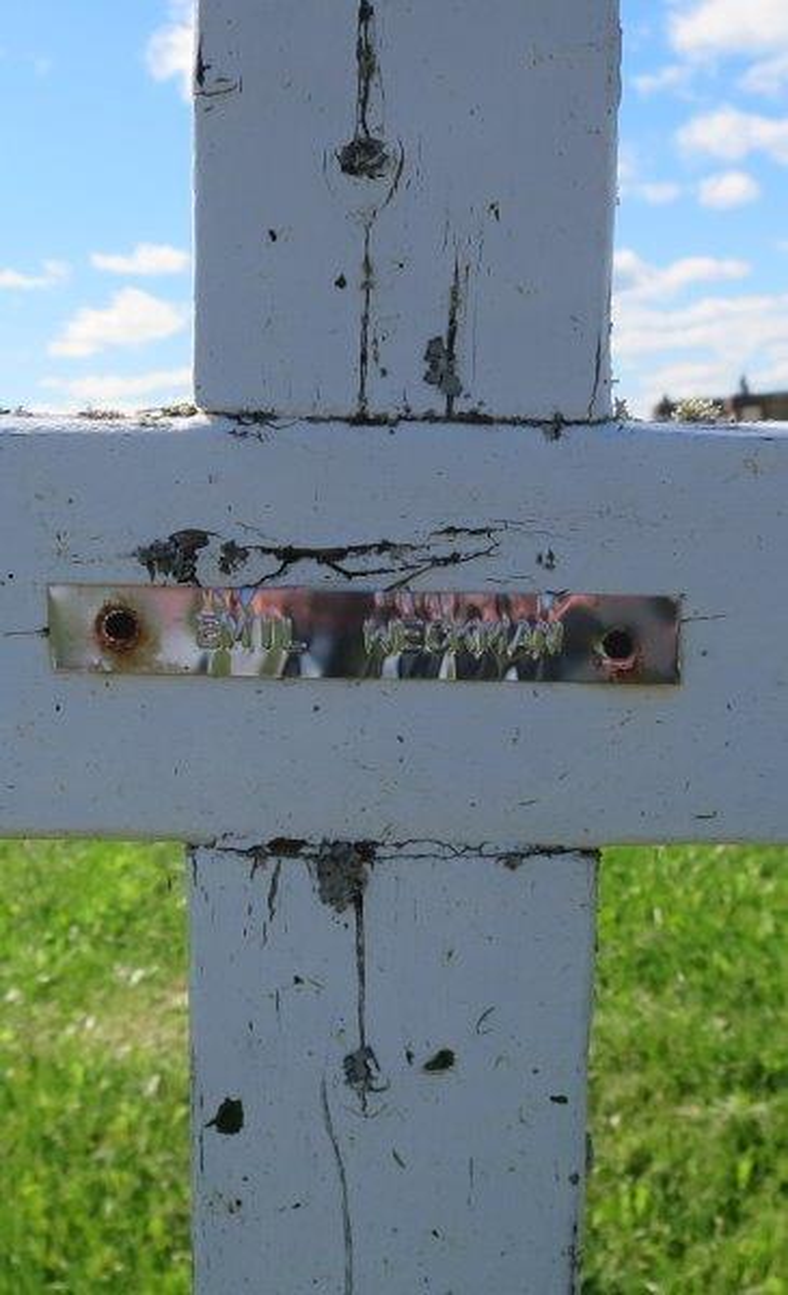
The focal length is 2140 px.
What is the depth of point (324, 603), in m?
0.36
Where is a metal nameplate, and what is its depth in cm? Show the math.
Pixel: (365, 633)
Edges: (50, 629), (676, 642)
Size in the image = √((676 − 50)² + (642 − 629)²) = 626 px
Physical size ≈ 10.5 cm
Distance from the camera = focal length × physical size ÷ size in the image = 2140 × 10.5 ÷ 626 = 35.9 cm
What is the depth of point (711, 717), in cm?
36.6
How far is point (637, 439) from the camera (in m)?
0.36
